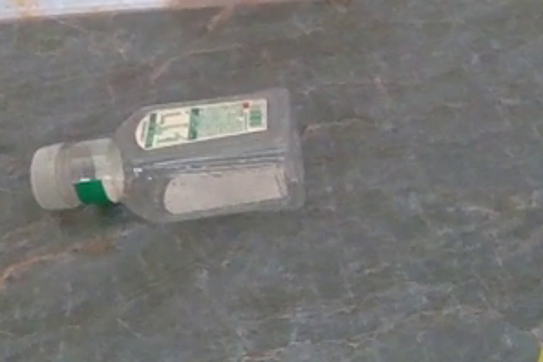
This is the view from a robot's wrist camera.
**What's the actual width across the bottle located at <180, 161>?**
7.2 cm

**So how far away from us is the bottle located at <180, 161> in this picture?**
39.6 cm

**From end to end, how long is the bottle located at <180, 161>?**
16.2 cm

